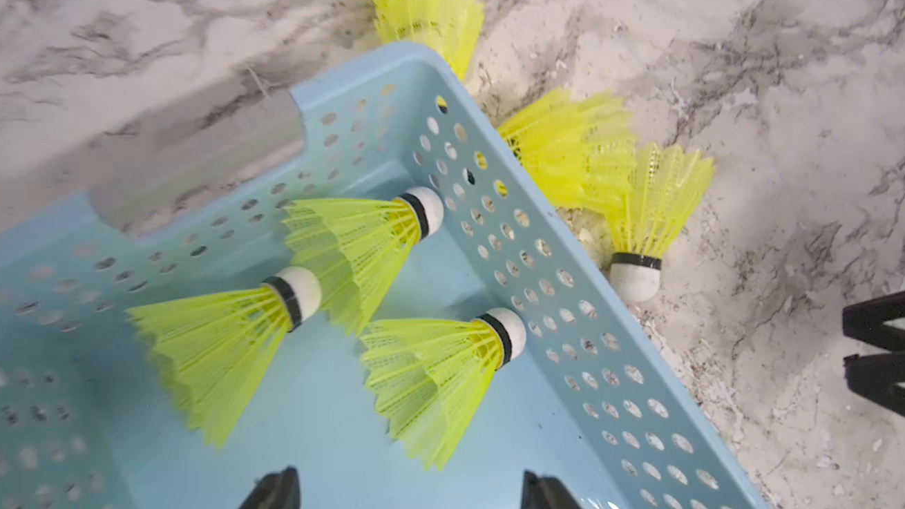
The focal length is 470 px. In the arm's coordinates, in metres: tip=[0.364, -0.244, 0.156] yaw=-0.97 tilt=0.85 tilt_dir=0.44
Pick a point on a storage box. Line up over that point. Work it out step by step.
Storage box: pixel (23, 439)
Where the gripper would land: (356, 452)
Offset right in the image ≈ -0.119 m
Offset up in the image ≈ 0.008 m
Image right, in the arm's axes = (cos(yaw), sin(yaw)) = (cos(-0.97), sin(-0.97)) = (0.565, -0.825)
Image up, in the arm's axes = (-sin(yaw), cos(yaw)) = (0.825, 0.565)
Move = offset right · image right + offset up · image up = -0.119 · (0.565, -0.825) + 0.008 · (0.825, 0.565) = (-0.061, 0.103) m
Goal = tip + move = (0.364, -0.244) + (-0.061, 0.103) = (0.303, -0.141) m
Distance to move = √((-0.061)² + 0.103²) = 0.120 m
Lined up before the move (within 0.02 m)? 0.120 ≥ 0.02, so no
